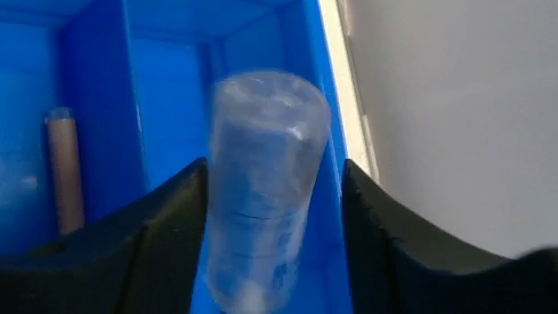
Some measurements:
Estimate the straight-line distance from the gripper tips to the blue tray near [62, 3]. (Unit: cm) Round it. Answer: 11 cm
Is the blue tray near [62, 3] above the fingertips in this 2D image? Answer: yes
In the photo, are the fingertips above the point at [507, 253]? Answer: yes
